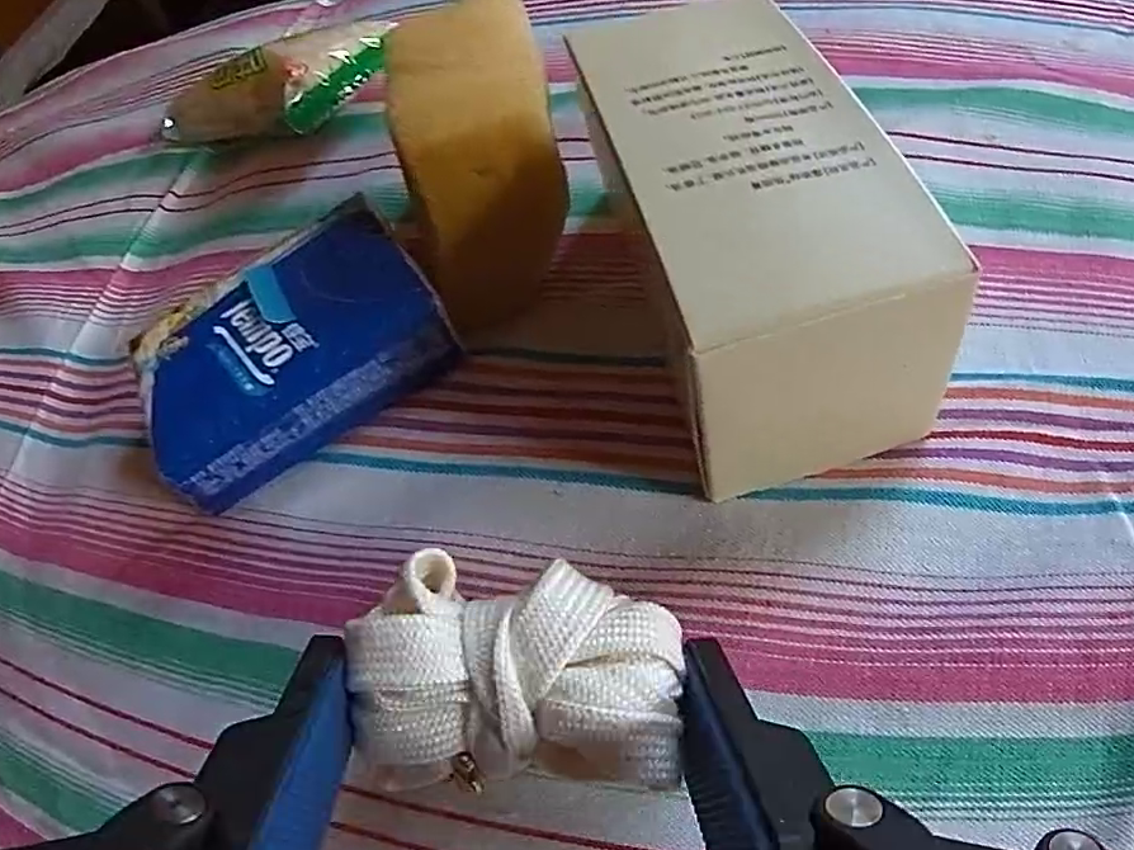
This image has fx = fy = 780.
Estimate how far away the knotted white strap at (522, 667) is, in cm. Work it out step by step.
True size ~ 4.8 cm
Endpoints: (348, 669), (683, 666)
Size in the image = sqrt((683 - 348)**2 + (669 - 666)**2) = 335 px
Distance = focal length * true size / size in the image = 780 * 4.8 / 335 = 11.2 cm
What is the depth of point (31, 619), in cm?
18.6
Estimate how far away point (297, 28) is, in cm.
32.0
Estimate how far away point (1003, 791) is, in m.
0.106
